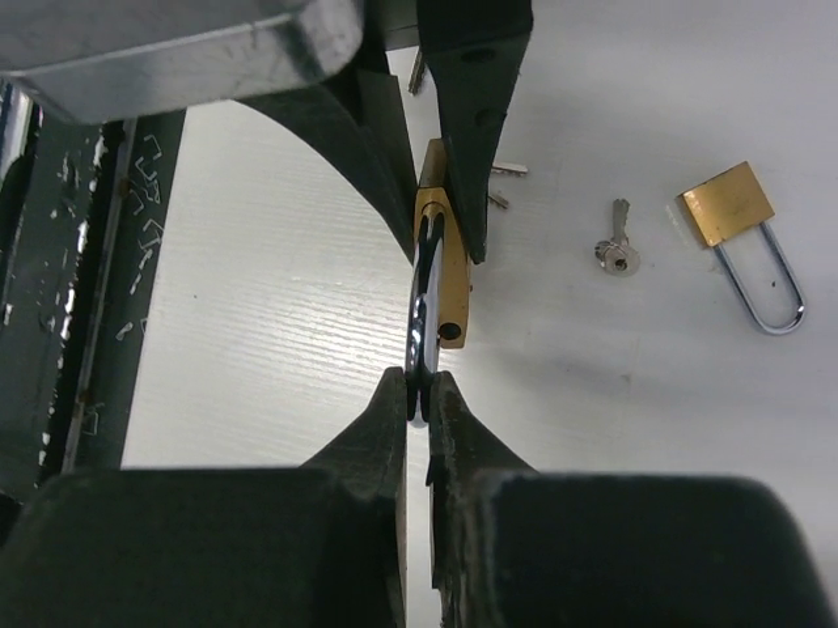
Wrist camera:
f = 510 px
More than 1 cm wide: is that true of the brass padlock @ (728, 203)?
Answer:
yes
